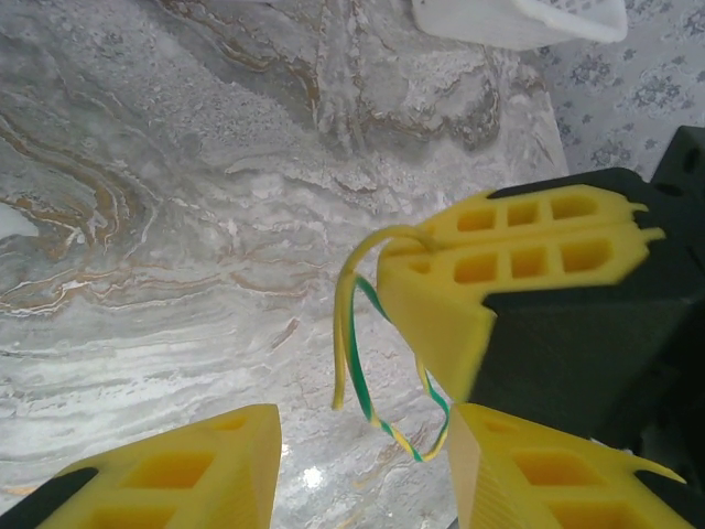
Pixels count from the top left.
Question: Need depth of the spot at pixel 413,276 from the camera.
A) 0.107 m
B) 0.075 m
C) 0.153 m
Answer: A

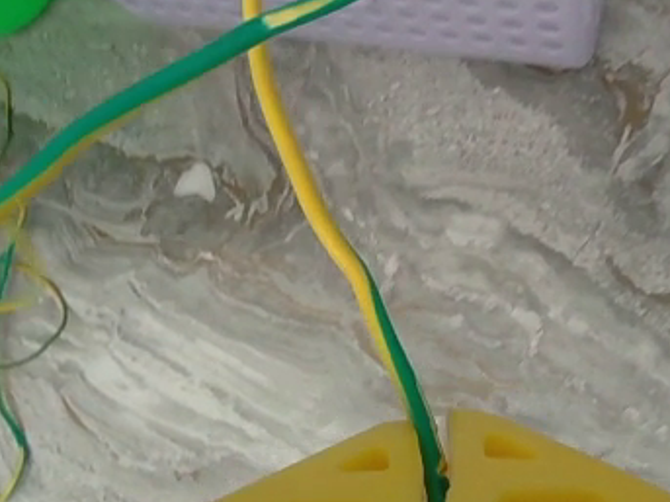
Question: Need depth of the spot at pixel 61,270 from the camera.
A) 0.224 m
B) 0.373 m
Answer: B

